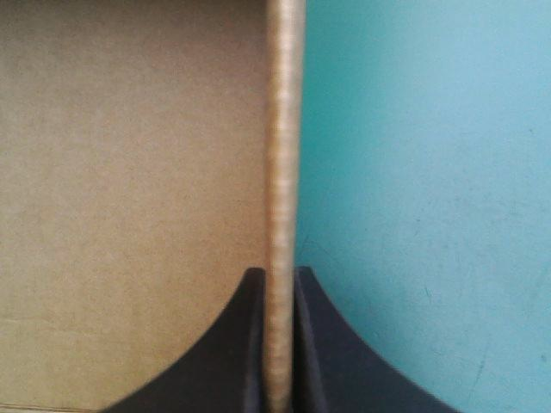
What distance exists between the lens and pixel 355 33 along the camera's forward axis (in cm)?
44.0

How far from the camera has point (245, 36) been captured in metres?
0.159

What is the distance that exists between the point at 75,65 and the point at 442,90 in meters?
0.312

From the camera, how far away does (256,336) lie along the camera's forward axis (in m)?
0.085

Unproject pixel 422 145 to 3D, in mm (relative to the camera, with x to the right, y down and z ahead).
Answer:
(125, -34, 360)

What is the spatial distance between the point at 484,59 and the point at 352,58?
118 millimetres

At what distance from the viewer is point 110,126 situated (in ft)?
0.551

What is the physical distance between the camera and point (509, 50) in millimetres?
380

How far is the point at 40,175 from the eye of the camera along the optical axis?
0.174 metres

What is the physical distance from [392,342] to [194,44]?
0.239 m

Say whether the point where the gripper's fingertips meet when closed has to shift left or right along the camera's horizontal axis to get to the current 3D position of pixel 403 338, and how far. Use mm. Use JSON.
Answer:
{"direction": "right", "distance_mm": 88}

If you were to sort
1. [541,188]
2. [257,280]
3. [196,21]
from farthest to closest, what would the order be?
[541,188]
[196,21]
[257,280]

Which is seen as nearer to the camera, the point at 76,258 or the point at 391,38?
the point at 76,258

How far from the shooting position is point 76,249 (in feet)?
0.577

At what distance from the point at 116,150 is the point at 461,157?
0.911 feet

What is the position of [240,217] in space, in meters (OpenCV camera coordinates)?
(-0.013, 0.012, 0.165)

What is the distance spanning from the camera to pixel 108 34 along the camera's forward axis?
0.542 feet

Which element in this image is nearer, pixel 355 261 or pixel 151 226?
pixel 151 226

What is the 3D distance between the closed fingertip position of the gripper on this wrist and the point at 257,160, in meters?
0.059

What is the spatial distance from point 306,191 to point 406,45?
17.9 cm

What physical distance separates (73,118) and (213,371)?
13.4 cm

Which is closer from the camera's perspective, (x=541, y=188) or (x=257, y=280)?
(x=257, y=280)

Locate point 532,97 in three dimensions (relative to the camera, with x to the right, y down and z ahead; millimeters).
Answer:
(212, -73, 353)

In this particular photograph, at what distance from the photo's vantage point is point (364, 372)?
0.071 meters

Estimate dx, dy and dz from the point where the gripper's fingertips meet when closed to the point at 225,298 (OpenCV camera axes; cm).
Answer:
(-2.1, 1.3, 4.7)

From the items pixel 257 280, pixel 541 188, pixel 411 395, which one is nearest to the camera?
pixel 411 395

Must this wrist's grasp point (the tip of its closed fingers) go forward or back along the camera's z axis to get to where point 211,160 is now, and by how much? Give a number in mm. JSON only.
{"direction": "forward", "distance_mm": 43}
